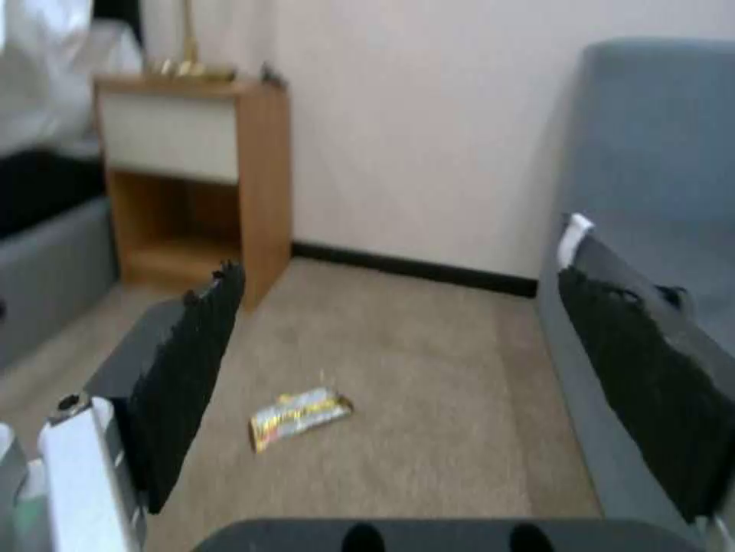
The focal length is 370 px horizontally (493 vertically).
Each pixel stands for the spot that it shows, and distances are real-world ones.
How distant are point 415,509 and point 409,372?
0.290 m

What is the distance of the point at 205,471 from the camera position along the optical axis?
2.093 ft

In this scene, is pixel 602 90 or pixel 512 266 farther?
pixel 512 266

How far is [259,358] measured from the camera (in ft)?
2.890

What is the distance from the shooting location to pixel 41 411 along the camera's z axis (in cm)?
71.0

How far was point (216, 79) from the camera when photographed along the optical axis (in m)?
0.945

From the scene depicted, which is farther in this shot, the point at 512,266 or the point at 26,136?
the point at 512,266

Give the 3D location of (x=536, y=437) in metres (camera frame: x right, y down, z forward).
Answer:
(0.345, 0.248, 0.753)

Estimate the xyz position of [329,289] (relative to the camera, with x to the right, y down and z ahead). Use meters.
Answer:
(-0.118, 0.032, 1.155)

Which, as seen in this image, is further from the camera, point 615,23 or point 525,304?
point 525,304

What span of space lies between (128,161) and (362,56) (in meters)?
0.676

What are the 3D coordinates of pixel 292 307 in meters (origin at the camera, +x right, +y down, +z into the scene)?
(-0.213, 0.069, 1.058)

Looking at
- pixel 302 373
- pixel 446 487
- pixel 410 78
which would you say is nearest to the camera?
pixel 446 487

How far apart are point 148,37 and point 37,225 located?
59.5 cm

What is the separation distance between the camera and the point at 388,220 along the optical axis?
1216 mm

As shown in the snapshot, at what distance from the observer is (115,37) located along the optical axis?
1.090m

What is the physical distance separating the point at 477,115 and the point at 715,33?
579 mm

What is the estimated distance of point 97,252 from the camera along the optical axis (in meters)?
0.987

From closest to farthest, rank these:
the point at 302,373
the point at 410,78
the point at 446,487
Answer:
the point at 446,487 → the point at 302,373 → the point at 410,78

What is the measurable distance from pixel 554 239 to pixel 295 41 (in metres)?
0.873

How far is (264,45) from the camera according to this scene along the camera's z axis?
114.0 cm

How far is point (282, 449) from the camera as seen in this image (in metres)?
0.684

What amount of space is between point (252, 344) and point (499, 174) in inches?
31.28
